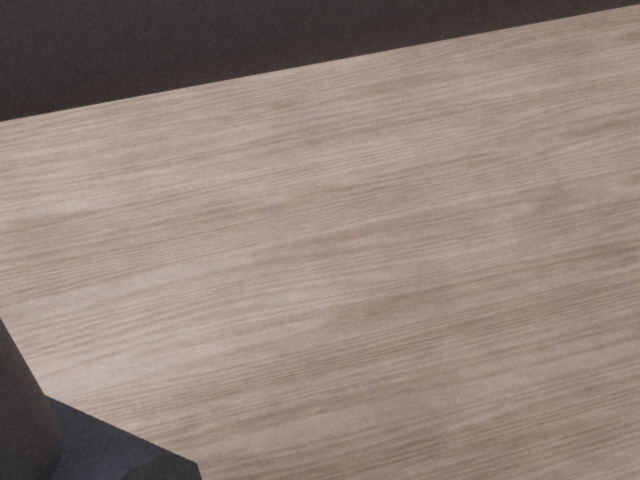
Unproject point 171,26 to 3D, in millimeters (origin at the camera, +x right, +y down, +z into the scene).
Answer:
(-33, -47, 333)

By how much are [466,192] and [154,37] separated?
0.47 m

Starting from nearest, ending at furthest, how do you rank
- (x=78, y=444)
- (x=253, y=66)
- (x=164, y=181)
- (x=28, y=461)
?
1. (x=253, y=66)
2. (x=28, y=461)
3. (x=78, y=444)
4. (x=164, y=181)

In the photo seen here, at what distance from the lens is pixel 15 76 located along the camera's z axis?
318 millimetres

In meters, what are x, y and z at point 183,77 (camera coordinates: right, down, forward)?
(-0.032, -0.038, 0.354)

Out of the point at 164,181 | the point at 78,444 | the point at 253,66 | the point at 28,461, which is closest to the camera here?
the point at 253,66

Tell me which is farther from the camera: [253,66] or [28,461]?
[28,461]

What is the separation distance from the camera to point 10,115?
33.4 cm

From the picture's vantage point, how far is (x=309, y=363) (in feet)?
2.24

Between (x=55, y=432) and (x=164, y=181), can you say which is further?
(x=164, y=181)

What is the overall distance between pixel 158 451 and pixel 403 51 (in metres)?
0.49

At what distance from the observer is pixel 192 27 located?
0.34 meters

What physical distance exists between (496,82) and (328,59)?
0.50m

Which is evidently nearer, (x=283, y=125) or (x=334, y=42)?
(x=334, y=42)

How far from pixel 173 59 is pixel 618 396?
0.38 metres

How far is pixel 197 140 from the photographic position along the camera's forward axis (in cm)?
82.6

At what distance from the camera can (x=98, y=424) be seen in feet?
1.51

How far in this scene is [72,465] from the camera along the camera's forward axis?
436 mm

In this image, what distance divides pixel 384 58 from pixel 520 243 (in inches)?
7.43

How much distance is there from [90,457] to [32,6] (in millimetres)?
170

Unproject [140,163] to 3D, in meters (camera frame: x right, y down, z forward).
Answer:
(-0.095, -0.041, 0.808)

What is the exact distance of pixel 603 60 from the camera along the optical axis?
89.4 centimetres

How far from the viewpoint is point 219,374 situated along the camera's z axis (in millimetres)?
677
